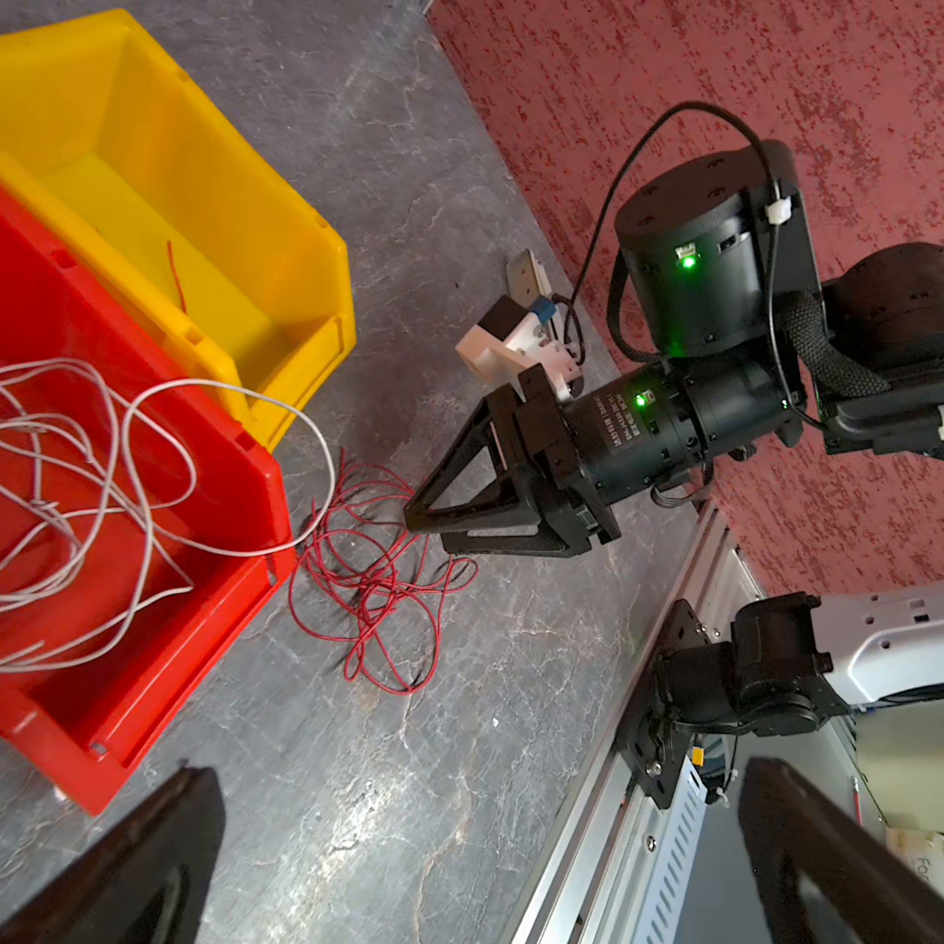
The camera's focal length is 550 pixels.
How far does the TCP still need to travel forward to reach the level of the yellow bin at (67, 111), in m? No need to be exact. ~0.25 m
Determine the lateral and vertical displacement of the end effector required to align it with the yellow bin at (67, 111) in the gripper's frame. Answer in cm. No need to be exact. left: 20 cm and up: 12 cm
